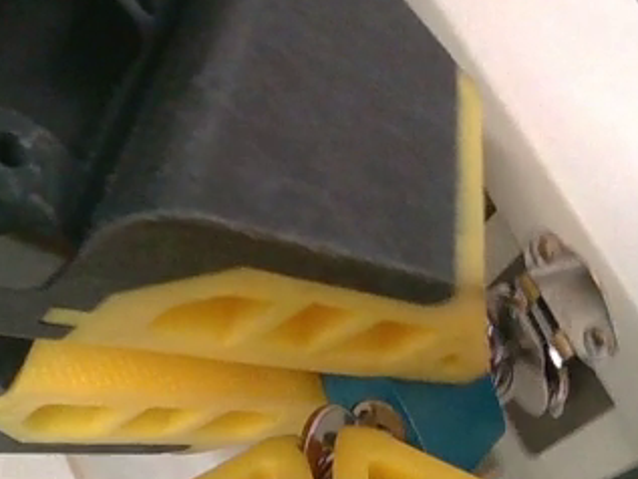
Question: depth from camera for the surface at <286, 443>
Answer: approximately 8.9 cm

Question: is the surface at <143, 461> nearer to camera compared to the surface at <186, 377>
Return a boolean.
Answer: false

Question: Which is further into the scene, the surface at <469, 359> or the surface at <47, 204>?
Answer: the surface at <469, 359>

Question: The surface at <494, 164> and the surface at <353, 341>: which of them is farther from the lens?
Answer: the surface at <494, 164>

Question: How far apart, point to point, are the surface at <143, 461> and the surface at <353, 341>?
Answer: approximately 10.3 cm

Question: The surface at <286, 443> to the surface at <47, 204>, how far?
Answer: approximately 4.2 cm

